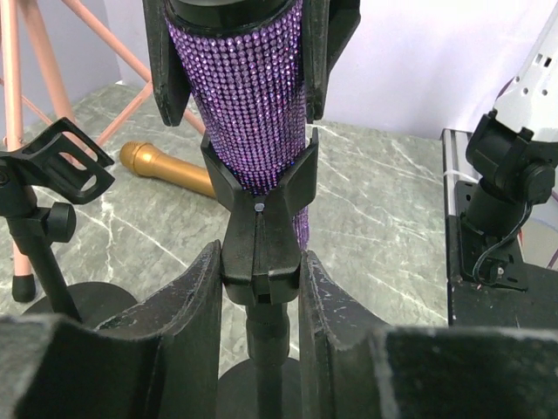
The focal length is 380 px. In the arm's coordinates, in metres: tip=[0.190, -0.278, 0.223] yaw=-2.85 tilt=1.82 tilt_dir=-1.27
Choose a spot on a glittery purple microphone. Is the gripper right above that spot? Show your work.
Glittery purple microphone: pixel (242, 65)
Where the gripper would land: (266, 256)
Offset right in the image ≈ -0.007 m
Offset up in the image ≈ 0.001 m
Image right, in the arm's axes = (cos(yaw), sin(yaw)) = (cos(-2.85), sin(-2.85)) = (-0.958, -0.287)
Image up, in the arm's axes = (-sin(yaw), cos(yaw)) = (0.287, -0.958)
Move = offset right × image right + offset up × image up = -0.007 × (-0.958, -0.287) + 0.001 × (0.287, -0.958) = (0.007, 0.001) m
Goal = tip + move = (0.190, -0.278) + (0.007, 0.001) = (0.197, -0.277) m
Length of the move = √(0.007² + 0.001²) = 0.007 m
Lined up (within 0.02 m)? 0.007 < 0.02, so yes
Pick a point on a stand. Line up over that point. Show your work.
Stand: pixel (14, 115)
Where the gripper would land: (266, 256)
Offset right in the image ≈ -0.252 m
Offset up in the image ≈ 0.230 m
Image right, in the arm's axes = (cos(yaw), sin(yaw)) = (cos(-2.85), sin(-2.85)) = (-0.958, -0.287)
Image up, in the arm's axes = (-sin(yaw), cos(yaw)) = (0.287, -0.958)
Move = offset right × image right + offset up × image up = -0.252 × (-0.958, -0.287) + 0.230 × (0.287, -0.958) = (0.307, -0.148) m
Goal = tip + move = (0.190, -0.278) + (0.307, -0.148) = (0.497, -0.426) m
Length of the move = √(0.307² + (-0.148)²) = 0.341 m
Lined up before the move (within 0.02 m)? 0.341 ≥ 0.02, so no
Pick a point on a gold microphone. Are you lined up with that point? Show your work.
Gold microphone: pixel (145, 161)
Where the gripper would land: (266, 256)
Offset right in the image ≈ -0.184 m
Offset up in the image ≈ 0.351 m
Image right, in the arm's axes = (cos(yaw), sin(yaw)) = (cos(-2.85), sin(-2.85)) = (-0.958, -0.287)
Image up, in the arm's axes = (-sin(yaw), cos(yaw)) = (0.287, -0.958)
Move = offset right × image right + offset up × image up = -0.184 × (-0.958, -0.287) + 0.351 × (0.287, -0.958) = (0.277, -0.283) m
Goal = tip + move = (0.190, -0.278) + (0.277, -0.283) = (0.467, -0.561) m
Length of the move = √(0.277² + (-0.283)²) = 0.396 m
Lined up (within 0.02 m)? 0.396 ≥ 0.02, so no
